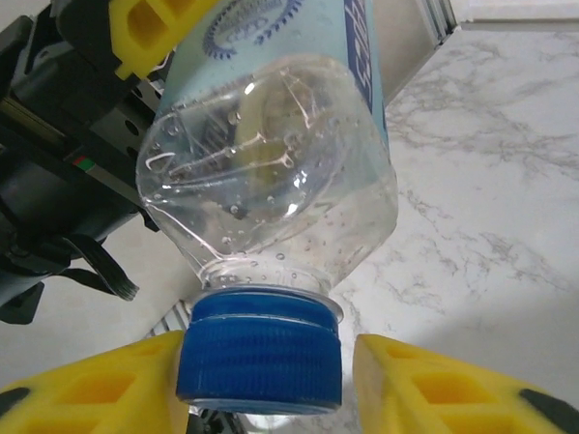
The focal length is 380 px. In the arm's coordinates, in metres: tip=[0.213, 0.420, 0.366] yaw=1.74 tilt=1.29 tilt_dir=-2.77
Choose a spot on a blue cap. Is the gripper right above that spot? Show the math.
Blue cap: pixel (257, 342)
Spot straight below the gripper: (274, 352)
Error right in the picture ≈ 0.011 m, after correcting for the viewing angle (in raw pixels, the point is left of the landing spot)
Error up in the picture ≈ -0.010 m, after correcting for the viewing angle (in raw pixels, the point is above the landing spot)
Picture right, in the arm's axes = (cos(yaw), sin(yaw)) = (cos(1.74), sin(1.74)) = (-0.168, 0.986)
Picture up, in the arm's axes = (-sin(yaw), cos(yaw)) = (-0.986, -0.168)
Move = error right × picture right + error up × picture up = 0.011 × (-0.168, 0.986) + (-0.010) × (-0.986, -0.168) = (0.008, 0.013) m
Goal = tip + move = (0.213, 0.420) + (0.008, 0.013) = (0.221, 0.433) m
Length of the move = √(0.008² + 0.013²) = 0.015 m
Lined up (within 0.02 m)? 0.015 < 0.02, so yes
